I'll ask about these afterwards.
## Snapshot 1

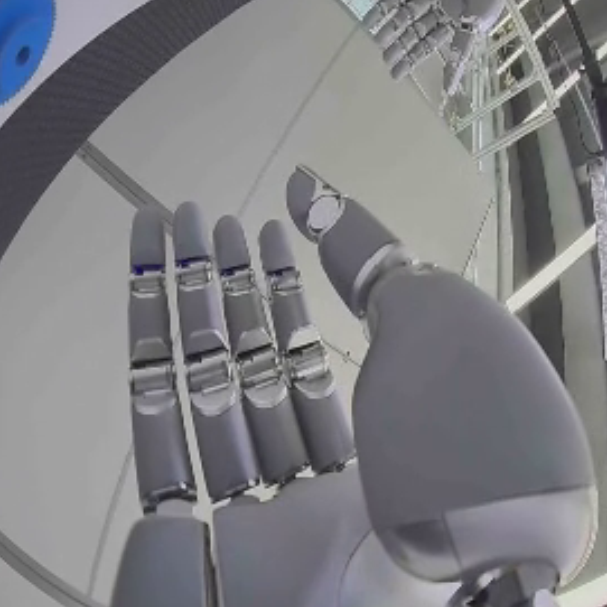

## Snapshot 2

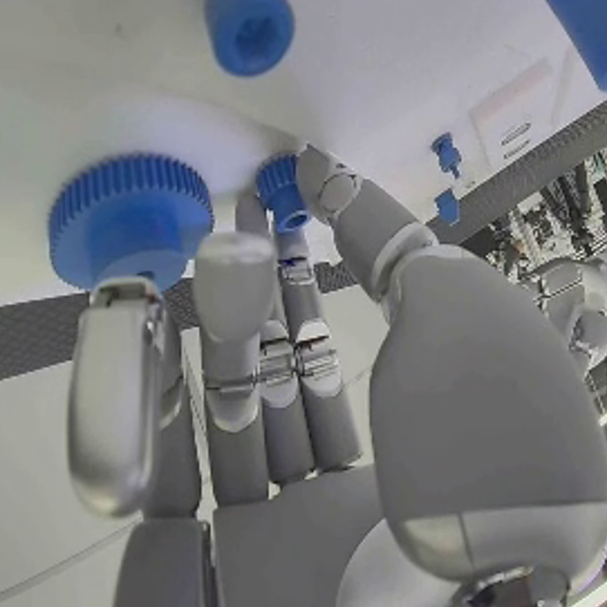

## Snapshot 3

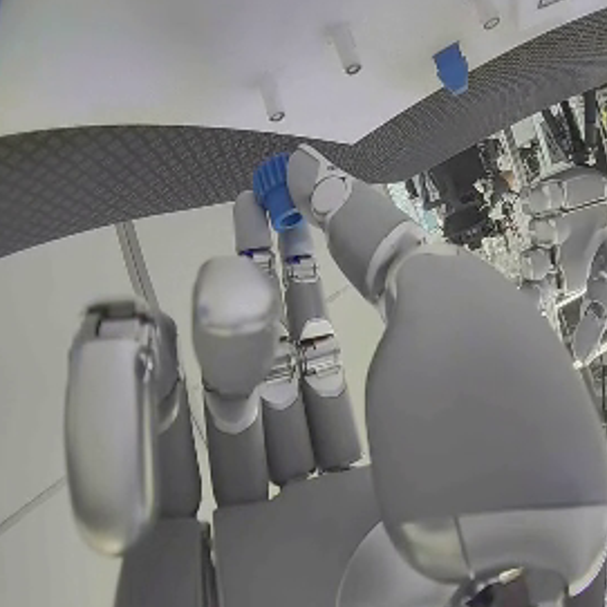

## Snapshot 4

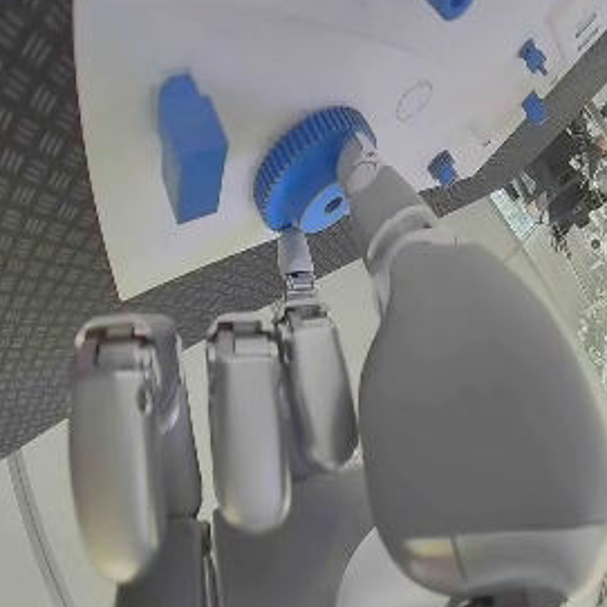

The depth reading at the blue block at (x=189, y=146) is 0.06 m.
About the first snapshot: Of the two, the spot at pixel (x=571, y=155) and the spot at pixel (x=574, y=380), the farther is the spot at pixel (x=571, y=155).
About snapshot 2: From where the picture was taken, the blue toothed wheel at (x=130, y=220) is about 0.09 m away.
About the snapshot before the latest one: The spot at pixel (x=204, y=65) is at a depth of 0.11 m.
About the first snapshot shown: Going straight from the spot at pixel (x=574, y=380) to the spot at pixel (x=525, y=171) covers 1.81 m.
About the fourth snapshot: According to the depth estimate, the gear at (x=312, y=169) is 0.12 m from the camera.
